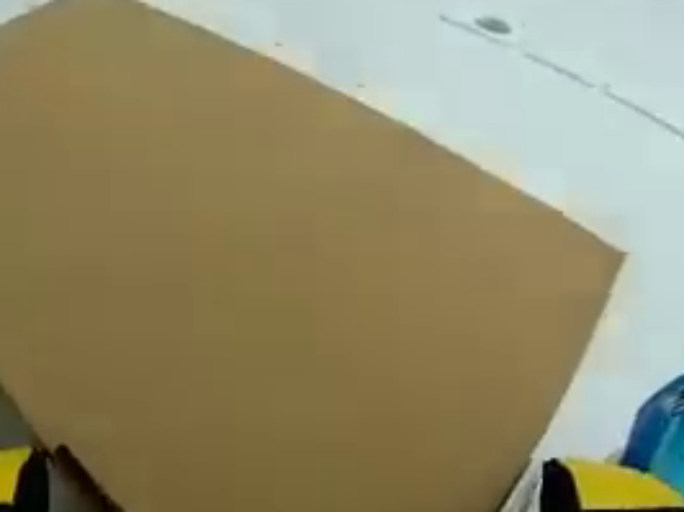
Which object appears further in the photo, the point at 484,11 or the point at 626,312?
the point at 484,11

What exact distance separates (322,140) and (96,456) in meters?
0.118

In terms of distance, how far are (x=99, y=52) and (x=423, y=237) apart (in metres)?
0.156

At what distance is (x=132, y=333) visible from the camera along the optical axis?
0.120 meters

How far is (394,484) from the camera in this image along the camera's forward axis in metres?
0.106

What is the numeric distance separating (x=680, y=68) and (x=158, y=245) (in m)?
0.613

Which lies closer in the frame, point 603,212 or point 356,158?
point 356,158

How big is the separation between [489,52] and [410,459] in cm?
41.5

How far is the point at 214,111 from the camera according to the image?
0.178m

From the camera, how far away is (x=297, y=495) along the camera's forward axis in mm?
101

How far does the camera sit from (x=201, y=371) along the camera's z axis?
0.117 metres

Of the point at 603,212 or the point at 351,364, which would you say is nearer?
the point at 351,364

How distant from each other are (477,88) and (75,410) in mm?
373

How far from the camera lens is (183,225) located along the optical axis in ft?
0.472

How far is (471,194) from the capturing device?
0.166 meters

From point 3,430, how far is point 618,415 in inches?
10.86

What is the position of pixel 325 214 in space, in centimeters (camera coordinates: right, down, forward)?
(-0.5, -1.2, 15.3)

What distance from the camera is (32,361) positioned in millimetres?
110

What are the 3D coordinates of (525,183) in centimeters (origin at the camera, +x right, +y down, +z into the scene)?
(11.7, -4.4, 32.8)

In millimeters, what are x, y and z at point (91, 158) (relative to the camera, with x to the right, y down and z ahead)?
(-79, -31, 158)

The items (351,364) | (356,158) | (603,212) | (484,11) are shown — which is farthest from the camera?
(484,11)

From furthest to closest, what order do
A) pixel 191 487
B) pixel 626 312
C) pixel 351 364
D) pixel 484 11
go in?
pixel 484 11 → pixel 626 312 → pixel 351 364 → pixel 191 487

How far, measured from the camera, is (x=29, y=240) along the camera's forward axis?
133 millimetres
